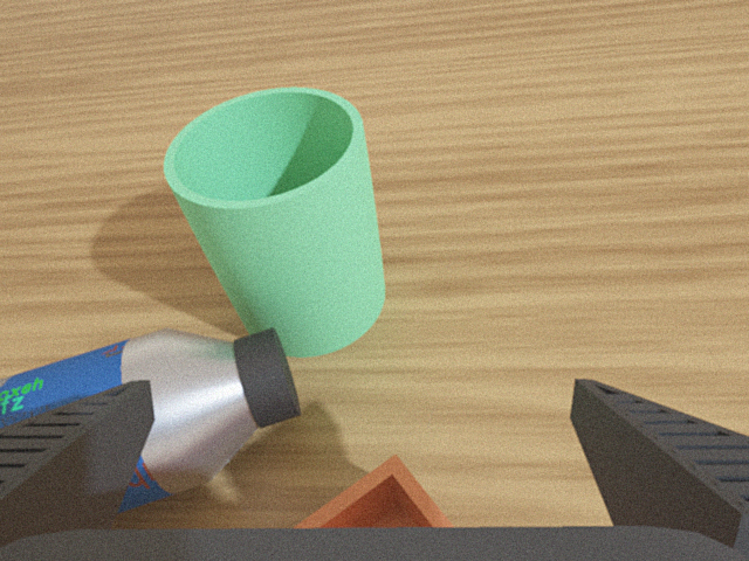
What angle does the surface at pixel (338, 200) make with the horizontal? 89 degrees.
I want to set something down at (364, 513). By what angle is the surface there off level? 90 degrees.
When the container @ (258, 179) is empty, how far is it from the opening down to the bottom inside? 72 mm.
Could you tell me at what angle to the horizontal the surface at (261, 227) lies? 89 degrees.
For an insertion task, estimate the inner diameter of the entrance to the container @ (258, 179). 59 mm.
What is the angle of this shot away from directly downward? 43 degrees.
